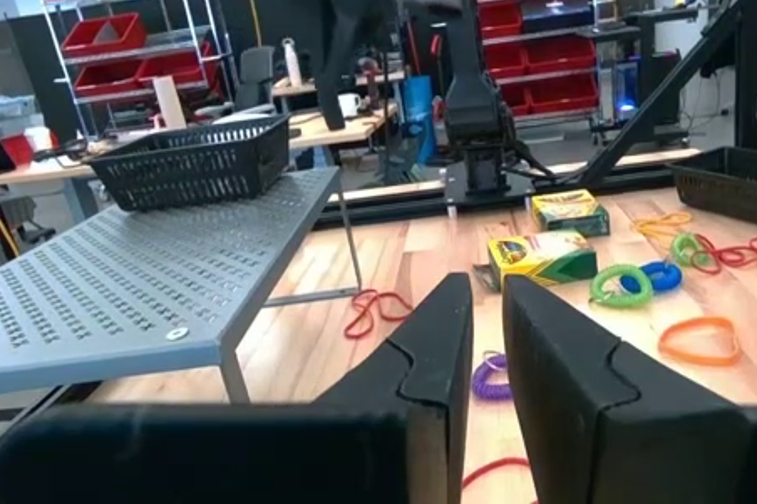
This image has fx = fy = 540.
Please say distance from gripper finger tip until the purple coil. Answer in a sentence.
Distance is 12.0 inches.
